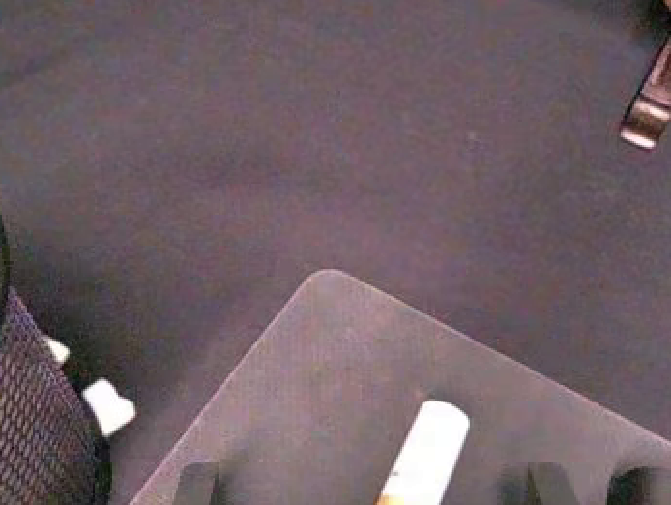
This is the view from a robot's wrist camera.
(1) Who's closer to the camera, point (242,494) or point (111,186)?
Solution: point (242,494)
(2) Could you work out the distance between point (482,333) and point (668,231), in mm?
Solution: 81 millimeters
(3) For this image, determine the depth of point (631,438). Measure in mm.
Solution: 214 millimeters
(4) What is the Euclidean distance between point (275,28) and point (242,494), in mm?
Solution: 199 millimeters
